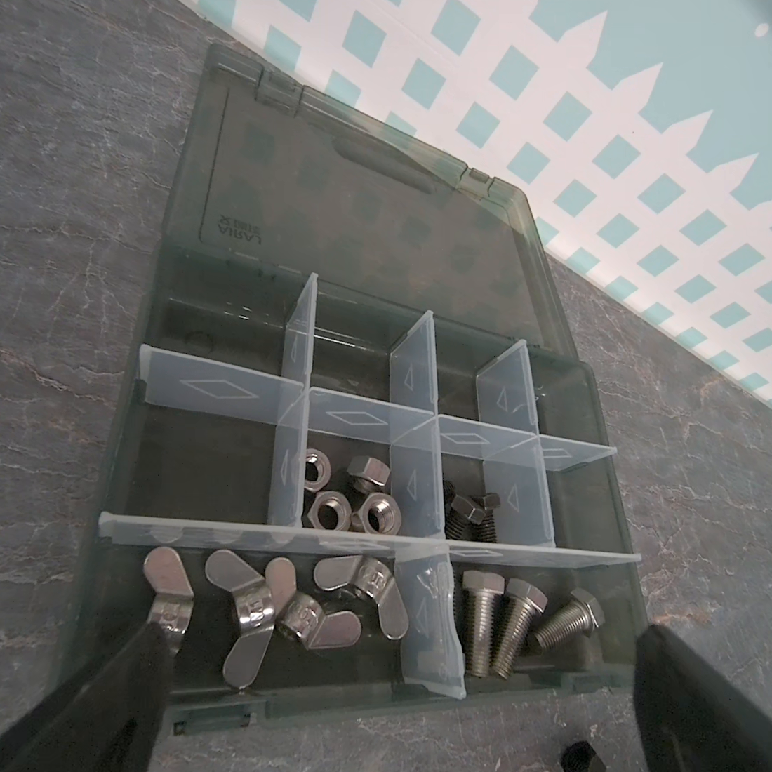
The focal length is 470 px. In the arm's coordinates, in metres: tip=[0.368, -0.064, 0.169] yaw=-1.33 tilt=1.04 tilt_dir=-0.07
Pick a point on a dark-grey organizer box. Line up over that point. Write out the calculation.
Dark-grey organizer box: pixel (318, 208)
Where the gripper would land: (235, 659)
Error right in the picture ≈ 0.019 m
Error up in the picture ≈ 0.271 m
Picture right, in the arm's axes = (cos(yaw), sin(yaw)) = (cos(-1.33), sin(-1.33)) = (0.238, -0.971)
Picture up, in the arm's axes = (-sin(yaw), cos(yaw)) = (0.971, 0.238)
Move = error right * picture right + error up * picture up = 0.019 * (0.238, -0.971) + 0.271 * (0.971, 0.238) = (0.268, 0.046) m
Target = tip + move = (0.368, -0.064) + (0.268, 0.046) = (0.636, -0.018) m
Distance to move = sqrt(0.268^2 + 0.046^2) = 0.272 m
Lined up to begin with (within 0.02 m)? 0.272 >= 0.02, so no
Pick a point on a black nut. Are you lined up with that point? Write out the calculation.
Black nut: pixel (585, 769)
Where the gripper would land: (235, 659)
Error right in the picture ≈ 0.198 m
Error up in the picture ≈ -0.051 m
Picture right, in the arm's axes = (cos(yaw), sin(yaw)) = (cos(-1.33), sin(-1.33)) = (0.238, -0.971)
Picture up, in the arm's axes = (-sin(yaw), cos(yaw)) = (0.971, 0.238)
Move = error right * picture right + error up * picture up = 0.198 * (0.238, -0.971) + (-0.051) * (0.971, 0.238) = (-0.002, -0.204) m
Target = tip + move = (0.368, -0.064) + (-0.002, -0.204) = (0.366, -0.268) m
Distance to move = sqrt((-0.002)^2 + (-0.204)^2) = 0.204 m
Lined up (within 0.02 m)? 0.204 >= 0.02, so no
